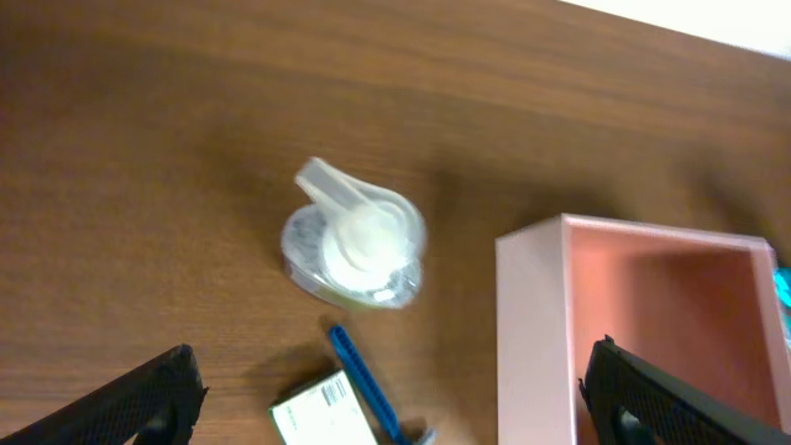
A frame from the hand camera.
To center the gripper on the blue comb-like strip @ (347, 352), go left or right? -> Left
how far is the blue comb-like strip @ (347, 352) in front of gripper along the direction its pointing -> Approx. 15.4 centimeters
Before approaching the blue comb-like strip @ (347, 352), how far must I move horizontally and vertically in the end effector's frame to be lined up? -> Left by 3.6 centimeters, down by 14.5 centimeters
